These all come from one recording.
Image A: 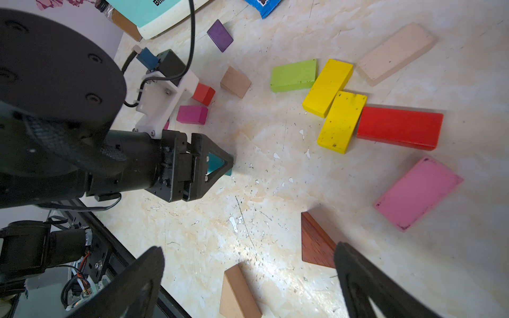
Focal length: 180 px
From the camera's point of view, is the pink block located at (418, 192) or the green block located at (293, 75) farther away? The green block
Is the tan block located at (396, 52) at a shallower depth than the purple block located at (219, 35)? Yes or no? Yes
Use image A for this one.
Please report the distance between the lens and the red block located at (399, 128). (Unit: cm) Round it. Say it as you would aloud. Seventeen centimetres
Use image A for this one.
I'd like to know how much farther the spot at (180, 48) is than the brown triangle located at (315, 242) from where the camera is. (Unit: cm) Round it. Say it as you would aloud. Twenty-four centimetres
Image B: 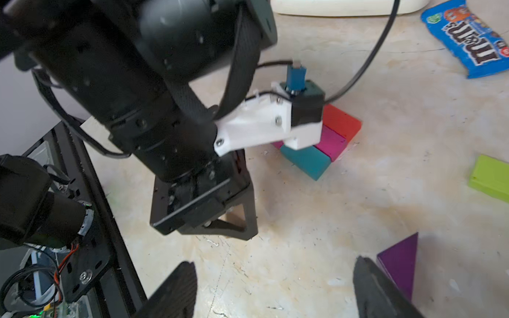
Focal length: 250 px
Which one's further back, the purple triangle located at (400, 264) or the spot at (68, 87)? The purple triangle located at (400, 264)
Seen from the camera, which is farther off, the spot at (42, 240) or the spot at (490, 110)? The spot at (42, 240)
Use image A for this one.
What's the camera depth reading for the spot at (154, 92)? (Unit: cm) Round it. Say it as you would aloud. Nineteen centimetres
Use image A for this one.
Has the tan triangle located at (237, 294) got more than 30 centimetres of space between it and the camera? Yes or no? No
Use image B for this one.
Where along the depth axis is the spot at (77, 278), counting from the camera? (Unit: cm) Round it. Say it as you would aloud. Thirty-six centimetres
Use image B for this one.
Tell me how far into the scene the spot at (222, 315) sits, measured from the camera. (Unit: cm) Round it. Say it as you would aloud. Twenty-eight centimetres
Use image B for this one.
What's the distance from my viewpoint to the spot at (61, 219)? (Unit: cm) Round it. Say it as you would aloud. Thirty-six centimetres
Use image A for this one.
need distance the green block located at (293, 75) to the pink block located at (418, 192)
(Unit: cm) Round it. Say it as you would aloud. Eighteen centimetres
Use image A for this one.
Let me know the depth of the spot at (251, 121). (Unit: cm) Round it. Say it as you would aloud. Twenty-seven centimetres
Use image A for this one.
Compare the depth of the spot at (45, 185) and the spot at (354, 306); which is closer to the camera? The spot at (354, 306)
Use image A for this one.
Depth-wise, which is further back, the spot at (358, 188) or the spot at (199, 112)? The spot at (199, 112)
